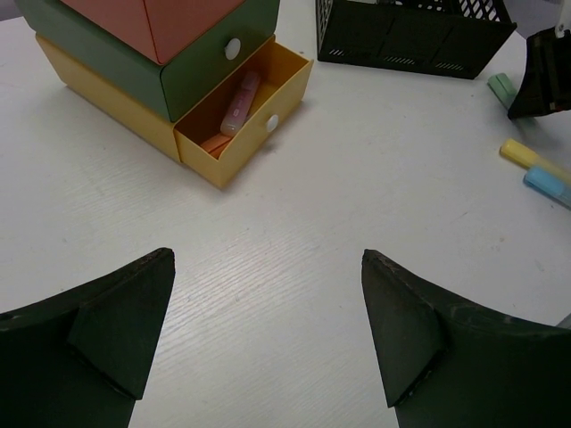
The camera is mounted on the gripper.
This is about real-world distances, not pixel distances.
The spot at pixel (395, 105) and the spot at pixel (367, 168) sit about 12.5 centimeters from each other.
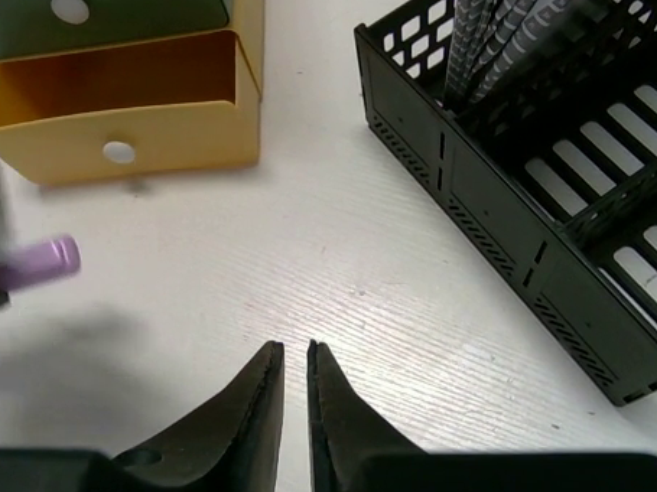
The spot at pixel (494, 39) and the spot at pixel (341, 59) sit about 20.1 centimeters from each other.
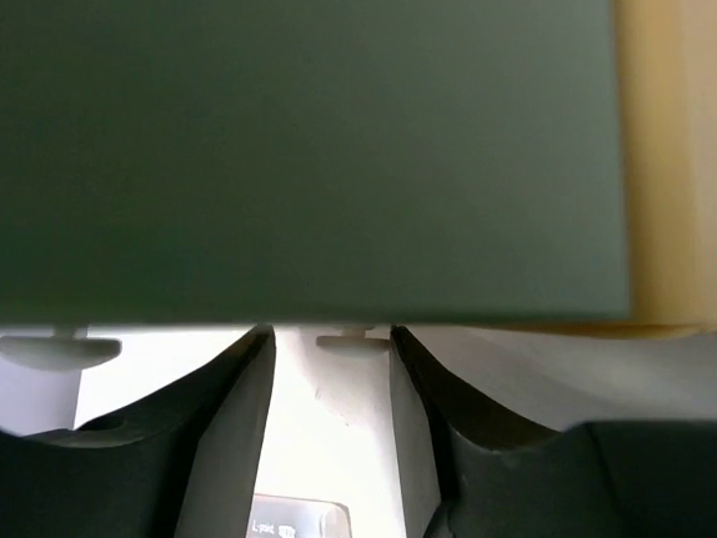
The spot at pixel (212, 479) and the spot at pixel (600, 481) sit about 6.7 centimeters from each other.
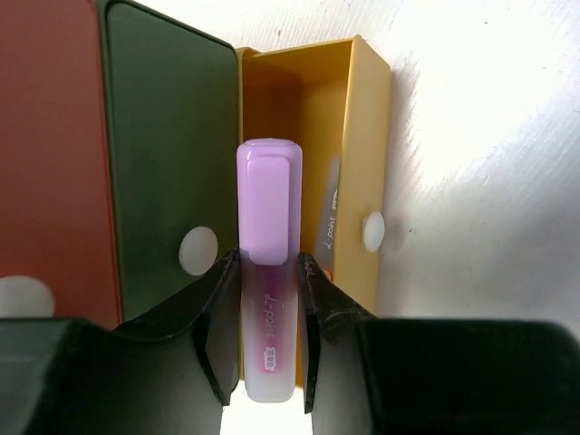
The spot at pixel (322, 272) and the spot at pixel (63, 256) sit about 8.0 centimeters from each other.
